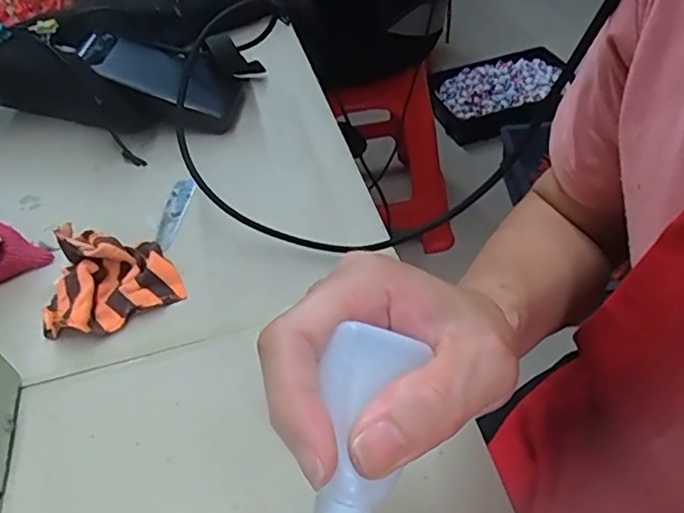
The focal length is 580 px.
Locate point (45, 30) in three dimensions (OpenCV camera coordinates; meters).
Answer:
(-0.288, -0.220, 0.567)

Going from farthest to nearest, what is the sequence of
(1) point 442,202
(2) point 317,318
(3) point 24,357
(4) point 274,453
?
(1) point 442,202 > (3) point 24,357 > (4) point 274,453 > (2) point 317,318

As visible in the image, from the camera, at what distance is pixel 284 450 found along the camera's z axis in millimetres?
334

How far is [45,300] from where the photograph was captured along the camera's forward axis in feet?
1.464

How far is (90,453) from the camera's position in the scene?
0.352 metres

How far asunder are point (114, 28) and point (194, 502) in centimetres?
48.7

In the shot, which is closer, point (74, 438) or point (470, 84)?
point (74, 438)

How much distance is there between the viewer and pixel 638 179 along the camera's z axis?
0.265 m

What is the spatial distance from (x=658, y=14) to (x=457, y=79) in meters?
1.658

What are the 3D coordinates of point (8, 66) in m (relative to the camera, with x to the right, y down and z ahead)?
(-0.324, -0.184, 0.567)

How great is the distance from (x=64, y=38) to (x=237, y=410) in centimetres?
42.7

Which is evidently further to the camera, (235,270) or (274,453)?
(235,270)

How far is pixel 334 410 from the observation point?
16.8 cm

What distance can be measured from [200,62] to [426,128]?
0.699 m

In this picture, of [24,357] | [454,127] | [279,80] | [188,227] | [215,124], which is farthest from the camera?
[454,127]

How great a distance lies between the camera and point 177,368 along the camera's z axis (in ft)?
1.263

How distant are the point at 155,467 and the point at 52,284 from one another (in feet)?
0.637

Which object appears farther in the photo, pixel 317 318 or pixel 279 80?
pixel 279 80

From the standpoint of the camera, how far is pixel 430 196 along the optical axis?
1336mm

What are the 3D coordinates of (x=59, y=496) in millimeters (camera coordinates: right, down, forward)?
(-163, 138, 336)

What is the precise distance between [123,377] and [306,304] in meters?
0.255

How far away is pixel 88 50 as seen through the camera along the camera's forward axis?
567mm

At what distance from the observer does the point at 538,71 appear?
1782mm
